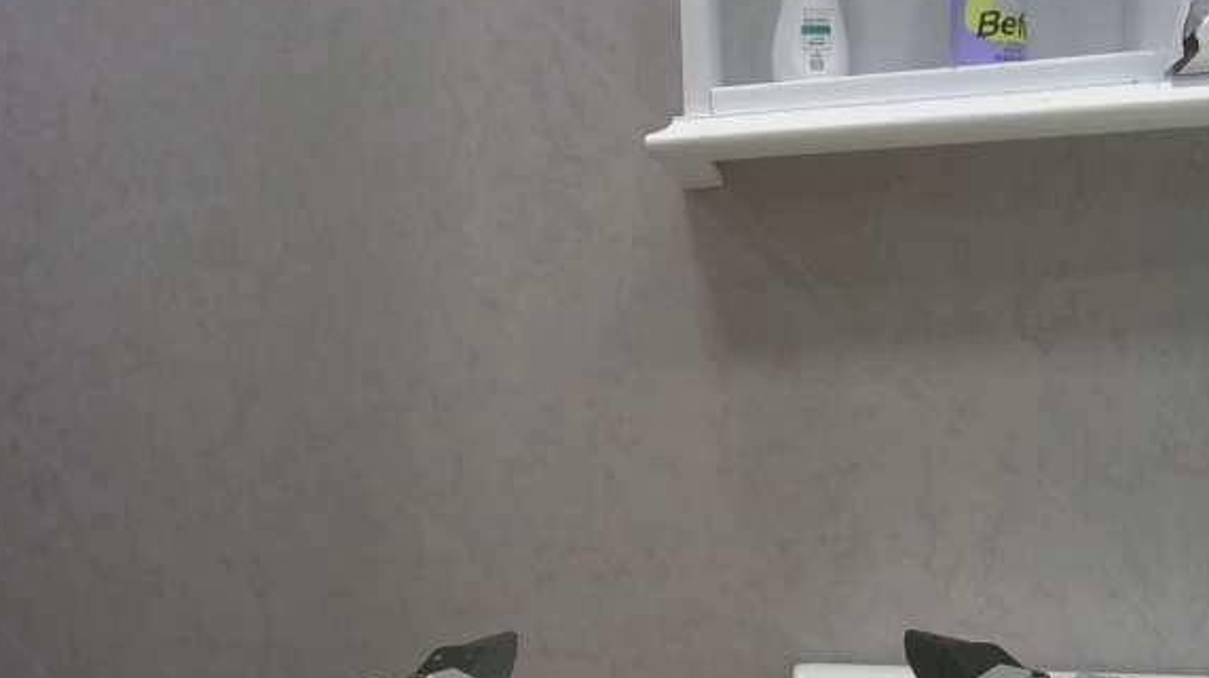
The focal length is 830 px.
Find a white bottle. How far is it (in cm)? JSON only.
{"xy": [808, 34], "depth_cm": 51.8}
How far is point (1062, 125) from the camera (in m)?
0.46
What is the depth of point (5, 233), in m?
0.72
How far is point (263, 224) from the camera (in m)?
0.68
